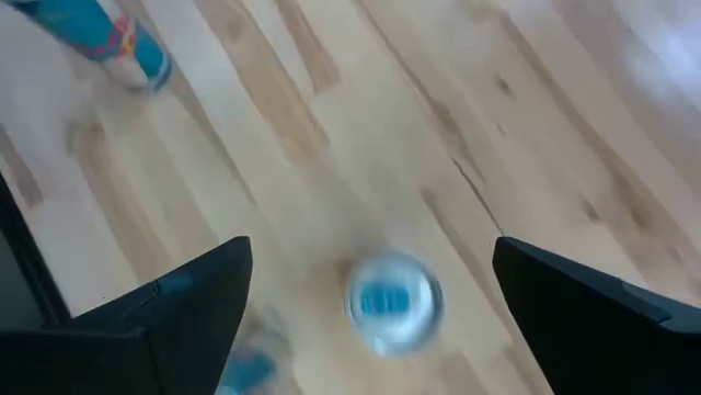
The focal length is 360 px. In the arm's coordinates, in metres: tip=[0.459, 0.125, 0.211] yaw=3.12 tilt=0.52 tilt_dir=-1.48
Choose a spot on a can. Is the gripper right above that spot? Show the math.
Can: pixel (392, 295)
Spot straight below the gripper: (377, 253)
Error right in the picture ≈ 0.006 m
Error up in the picture ≈ -0.021 m
Picture right, in the arm's axes = (cos(yaw), sin(yaw)) = (cos(3.12), sin(3.12)) = (-1.000, 0.022)
Picture up, in the arm's axes = (-sin(yaw), cos(yaw)) = (-0.022, -1.000)
Move = error right × picture right + error up × picture up = 0.006 × (-1.000, 0.022) + (-0.021) × (-0.022, -1.000) = (-0.006, 0.021) m
New position = tip + move = (0.459, 0.125) + (-0.006, 0.021) = (0.453, 0.146) m
Distance to move = √((-0.006)² + 0.021²) = 0.022 m
Lined up (within 0.02 m)? 0.022 ≥ 0.02, so no
